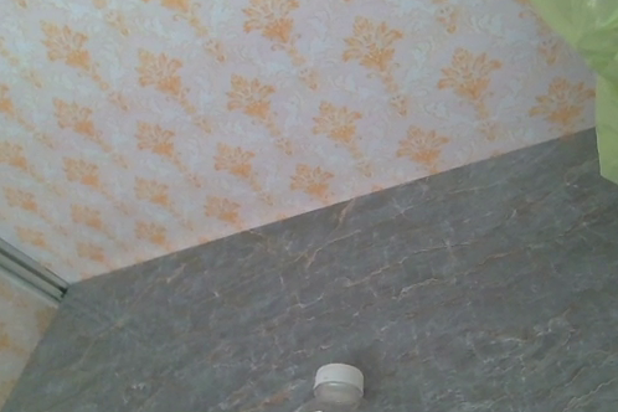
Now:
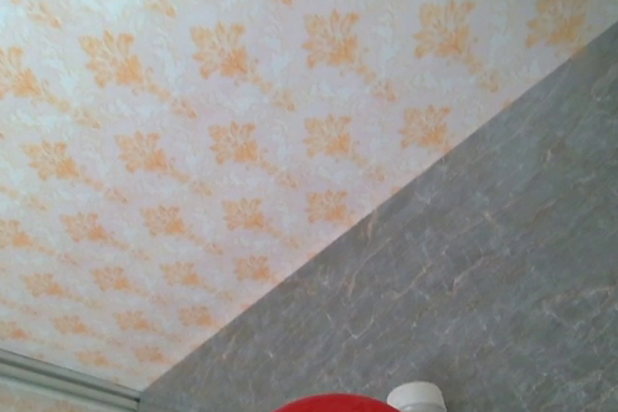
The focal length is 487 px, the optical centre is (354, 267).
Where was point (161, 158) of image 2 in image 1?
[176, 84]
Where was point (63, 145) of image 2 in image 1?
[84, 37]
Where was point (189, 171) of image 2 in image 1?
[197, 105]
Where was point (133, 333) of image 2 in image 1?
[83, 228]
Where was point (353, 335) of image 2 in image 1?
[299, 304]
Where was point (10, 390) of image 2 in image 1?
out of view
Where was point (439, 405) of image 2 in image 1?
[359, 388]
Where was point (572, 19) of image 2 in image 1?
[573, 108]
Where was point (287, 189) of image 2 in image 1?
[282, 153]
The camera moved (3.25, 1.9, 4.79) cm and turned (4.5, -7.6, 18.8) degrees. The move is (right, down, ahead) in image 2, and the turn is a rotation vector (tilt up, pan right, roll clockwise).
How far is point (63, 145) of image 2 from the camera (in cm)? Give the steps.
In image 1: (84, 37)
Lens distortion: small
Without the rotation = (84, 37) rotated by (-4.5, 7.6, -18.8) degrees = (121, 174)
Disparity in x = 121 - 63 = 58 px
Pixels from centre = 121 - 354 = -233 px
Depth = (focal length × move right - pixels from centre × move ahead) / disparity = (487 × 3.25 - (-233) × 4.79) / 58 = (1582.75 - (-1116.07)) / 58 = 2698.82 / 58 = 46.5 cm
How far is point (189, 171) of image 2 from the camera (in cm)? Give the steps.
In image 1: (197, 105)
Lens distortion: small
Without the rotation = (197, 105) rotated by (-4.5, 7.6, -18.8) degrees = (232, 196)
Disparity in x = 232 - 189 = 43 px
Pixels from centre = 232 - 354 = -122 px
Depth = (focal length × move right - pixels from centre × move ahead) / disparity = (487 × 3.25 - (-122) × 4.79) / 43 = (1582.75 - (-584.38)) / 43 = 2167.13 / 43 = 50.4 cm
